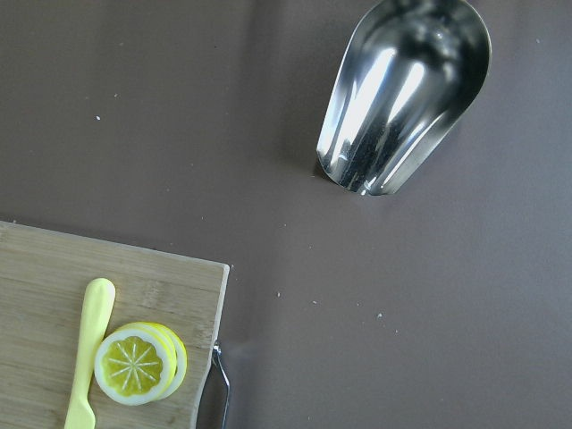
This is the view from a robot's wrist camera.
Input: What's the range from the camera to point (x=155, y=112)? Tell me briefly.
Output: The z-distance from the camera to point (x=155, y=112) is 33.6 centimeters.
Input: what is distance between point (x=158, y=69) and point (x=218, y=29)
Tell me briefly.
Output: From point (x=158, y=69) to point (x=218, y=29) it is 5.8 centimeters.
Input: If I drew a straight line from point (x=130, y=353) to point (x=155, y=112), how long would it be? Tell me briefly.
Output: Going straight from point (x=130, y=353) to point (x=155, y=112) covers 18.9 centimeters.
